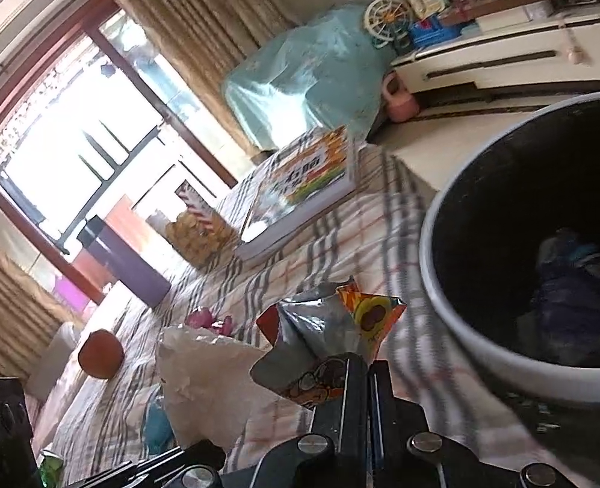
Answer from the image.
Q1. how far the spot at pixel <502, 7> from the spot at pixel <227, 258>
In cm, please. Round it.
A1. 130 cm

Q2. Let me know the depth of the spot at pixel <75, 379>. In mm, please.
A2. 1477 mm

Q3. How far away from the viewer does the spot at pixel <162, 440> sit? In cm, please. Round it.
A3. 30 cm

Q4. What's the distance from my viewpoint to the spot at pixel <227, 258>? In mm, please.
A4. 515 mm

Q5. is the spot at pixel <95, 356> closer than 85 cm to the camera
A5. Yes

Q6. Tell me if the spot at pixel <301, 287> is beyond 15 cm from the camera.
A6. Yes

